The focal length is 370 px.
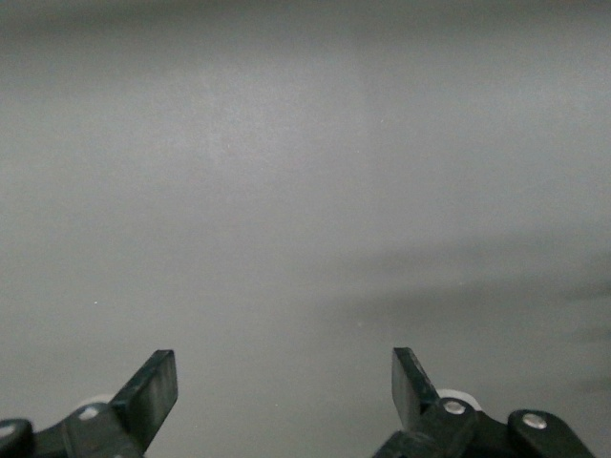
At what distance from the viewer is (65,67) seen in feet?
1.68

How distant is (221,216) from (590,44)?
1.791 ft

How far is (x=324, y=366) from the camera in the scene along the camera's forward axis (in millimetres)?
564

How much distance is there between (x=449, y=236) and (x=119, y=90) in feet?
1.67

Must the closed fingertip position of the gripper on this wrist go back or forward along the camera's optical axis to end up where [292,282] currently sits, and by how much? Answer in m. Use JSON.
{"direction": "forward", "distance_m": 0.382}

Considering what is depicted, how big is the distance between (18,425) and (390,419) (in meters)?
0.57

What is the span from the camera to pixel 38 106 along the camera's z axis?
0.52 meters

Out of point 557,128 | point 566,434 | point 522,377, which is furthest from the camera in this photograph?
point 522,377

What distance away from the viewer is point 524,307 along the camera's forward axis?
0.54 m

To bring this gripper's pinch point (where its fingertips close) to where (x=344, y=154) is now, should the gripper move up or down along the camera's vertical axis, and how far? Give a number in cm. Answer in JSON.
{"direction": "up", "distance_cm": 17.2}

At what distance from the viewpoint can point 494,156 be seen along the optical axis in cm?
50.8

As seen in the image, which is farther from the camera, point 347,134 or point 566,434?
point 347,134

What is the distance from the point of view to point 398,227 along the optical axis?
528 millimetres

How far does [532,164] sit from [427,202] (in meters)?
0.15

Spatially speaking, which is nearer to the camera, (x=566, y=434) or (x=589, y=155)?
(x=566, y=434)

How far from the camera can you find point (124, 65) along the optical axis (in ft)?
1.67

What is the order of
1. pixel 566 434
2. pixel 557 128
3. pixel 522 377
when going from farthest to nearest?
pixel 522 377, pixel 557 128, pixel 566 434

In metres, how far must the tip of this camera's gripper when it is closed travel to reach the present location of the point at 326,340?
0.41

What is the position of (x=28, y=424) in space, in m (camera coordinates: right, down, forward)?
(-0.077, 0.052, 0.100)

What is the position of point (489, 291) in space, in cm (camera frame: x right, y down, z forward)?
(26.4, 8.5, 53.7)

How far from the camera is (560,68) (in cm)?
48.7

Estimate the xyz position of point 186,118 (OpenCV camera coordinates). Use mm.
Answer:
(-171, -160, 516)

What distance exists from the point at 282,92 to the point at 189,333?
381 mm

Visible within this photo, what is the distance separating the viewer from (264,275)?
0.55m

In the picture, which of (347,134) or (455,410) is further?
(347,134)

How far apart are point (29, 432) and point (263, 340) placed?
0.47 metres

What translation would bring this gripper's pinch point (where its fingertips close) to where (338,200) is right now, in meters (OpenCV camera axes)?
(0.053, -0.108, 0.361)
